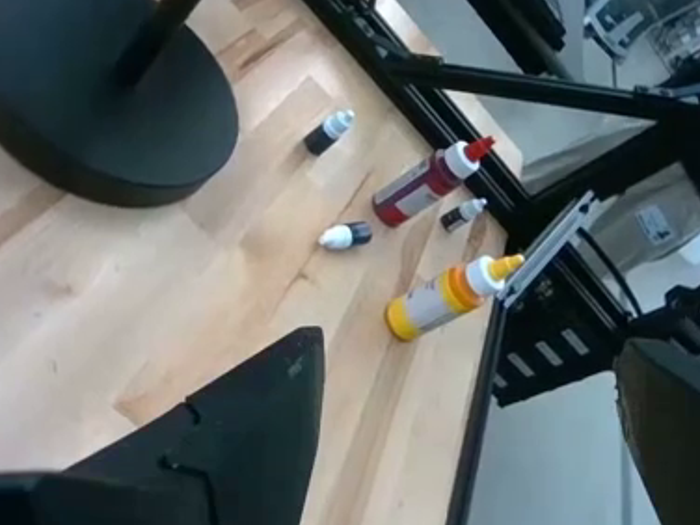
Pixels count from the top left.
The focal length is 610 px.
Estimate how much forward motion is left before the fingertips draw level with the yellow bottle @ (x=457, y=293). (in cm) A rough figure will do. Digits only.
30
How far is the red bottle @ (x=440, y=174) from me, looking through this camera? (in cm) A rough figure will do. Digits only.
48
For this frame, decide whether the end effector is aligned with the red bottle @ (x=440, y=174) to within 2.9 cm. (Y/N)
N.
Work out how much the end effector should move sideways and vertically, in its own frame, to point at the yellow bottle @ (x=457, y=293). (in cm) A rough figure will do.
right: 1 and down: 12
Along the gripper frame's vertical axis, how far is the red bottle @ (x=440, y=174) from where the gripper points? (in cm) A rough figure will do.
down: 5
